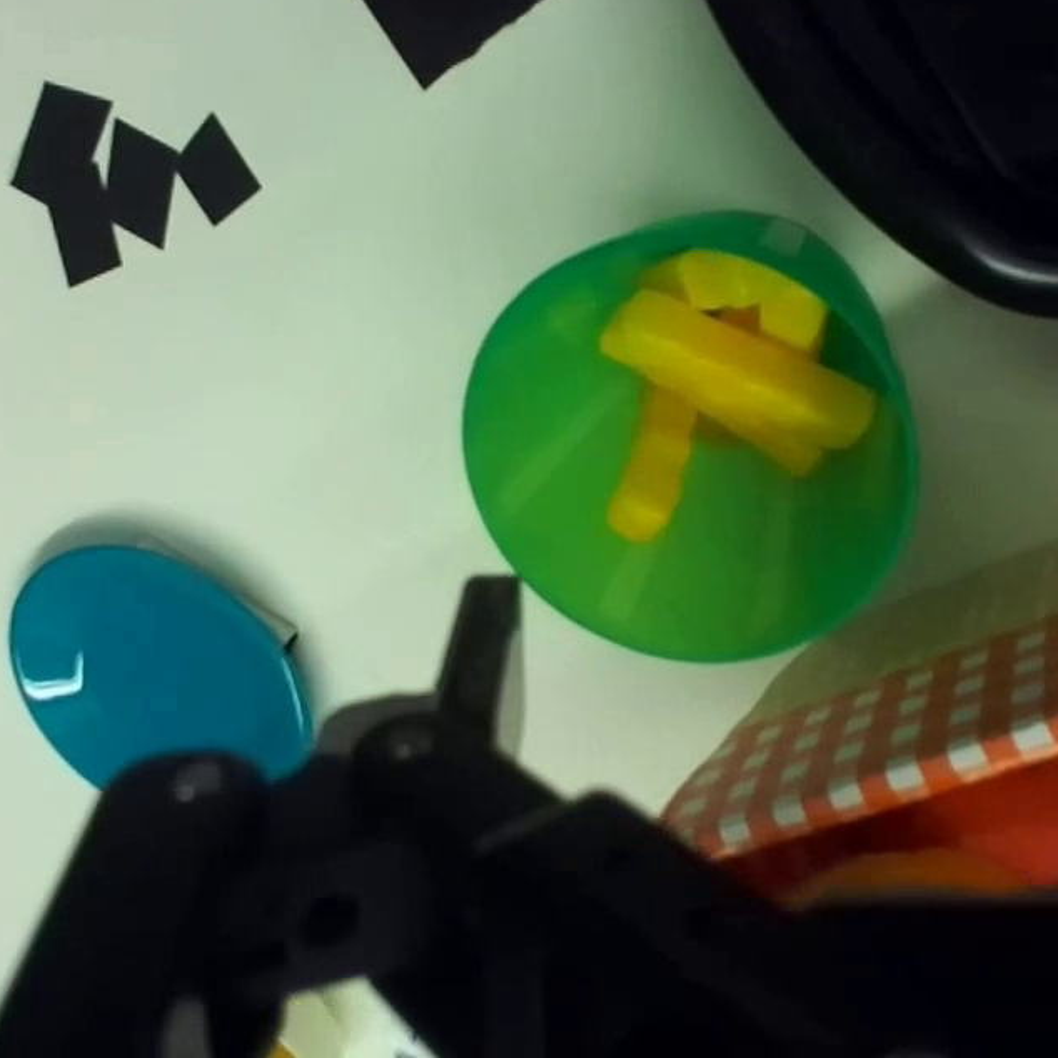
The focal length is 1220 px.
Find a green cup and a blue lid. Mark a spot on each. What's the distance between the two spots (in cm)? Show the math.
Green cup: pixel (771, 554), depth ≈ 24.4 cm
Blue lid: pixel (147, 659), depth ≈ 35.9 cm
Gap across the image ≈ 17.2 cm
Depth gap = 35.9 − 24.4 = 11.5 cm
Distance = √(gap across the image² + depth gap²) = √(17.2² + 11.5²) = 20.7 cm
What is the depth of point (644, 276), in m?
0.242
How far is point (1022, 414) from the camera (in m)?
0.269
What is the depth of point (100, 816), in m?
0.104
